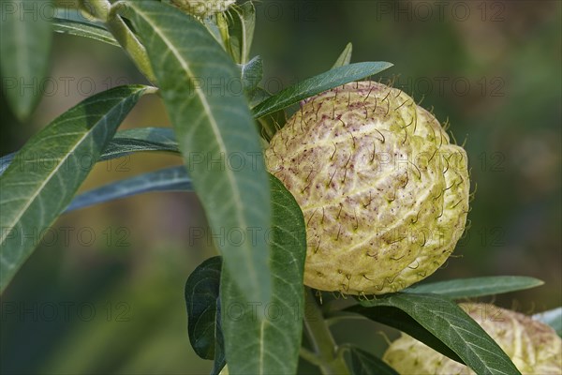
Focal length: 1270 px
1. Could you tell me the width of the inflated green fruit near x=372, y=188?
That'd be about 6.0cm.
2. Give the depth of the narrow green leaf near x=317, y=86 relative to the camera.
36.6cm or so.
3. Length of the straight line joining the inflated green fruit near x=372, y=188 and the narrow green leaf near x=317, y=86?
Approximately 3.3cm.
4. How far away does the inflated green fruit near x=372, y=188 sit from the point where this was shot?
Close to 36.2cm.
